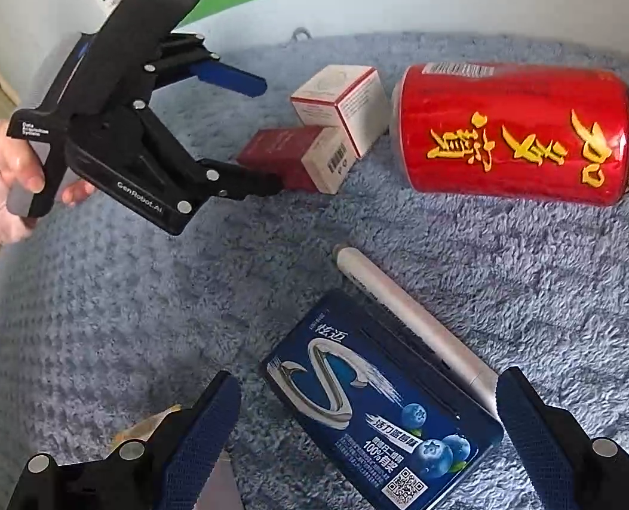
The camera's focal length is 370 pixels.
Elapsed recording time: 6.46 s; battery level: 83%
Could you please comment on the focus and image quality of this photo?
The picture is somewhat soft and grainy, but the main objects are still easy to make out.
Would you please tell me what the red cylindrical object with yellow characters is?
A drink can
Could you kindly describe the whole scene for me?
Several items lie on a textured grey-blue fabric, including a red can, two small red and white boxes, a slim pale stick and a dark blue package with blueberries printed on it. A hand holds a black gripper device at the upper left. Two more dark gripper fingers reach in from the bottom edge.
between the white box near column 341, row 101 and the spot at column 304, row 46 which is further from camera
spot at column 304, row 46
Give me the range from the camera to the carton near column 282, row 151. Report lengths in cm.
21
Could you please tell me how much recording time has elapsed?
The elapsed recording time is 6.46 s.
